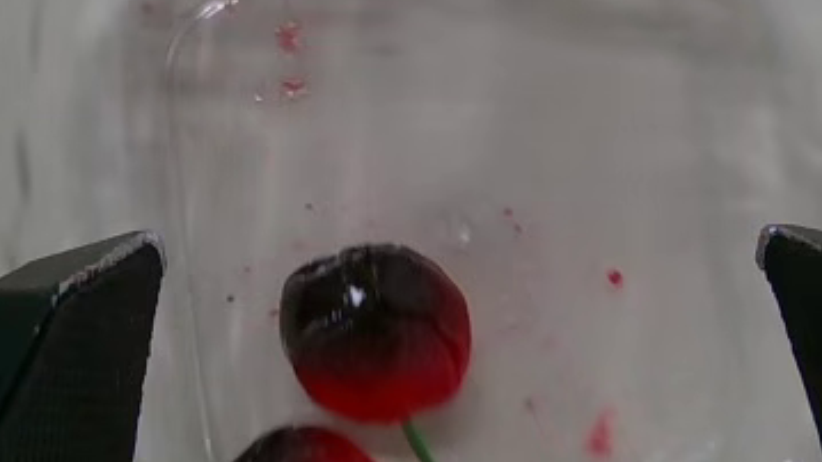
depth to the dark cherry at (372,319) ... 5.8 in.
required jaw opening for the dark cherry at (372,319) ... 1.2 in.
